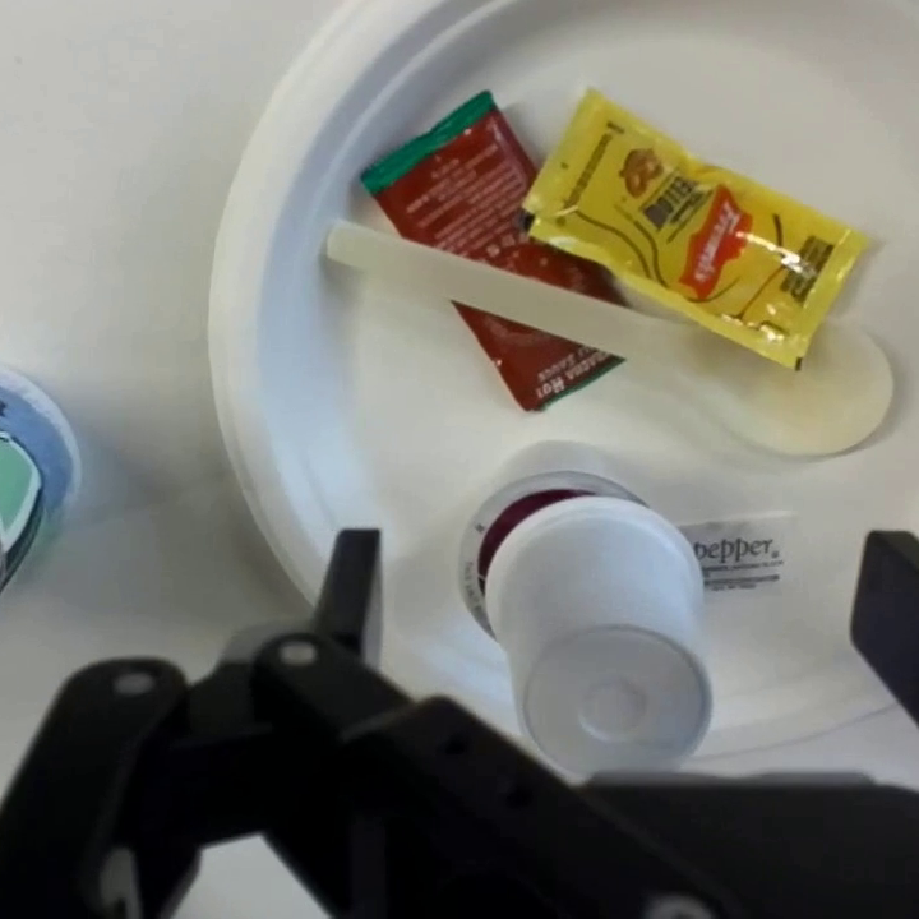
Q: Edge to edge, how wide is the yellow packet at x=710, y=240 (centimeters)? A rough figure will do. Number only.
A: 4
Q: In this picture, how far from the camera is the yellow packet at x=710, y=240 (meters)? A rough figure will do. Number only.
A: 0.23
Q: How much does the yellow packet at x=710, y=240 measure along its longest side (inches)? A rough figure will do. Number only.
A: 3
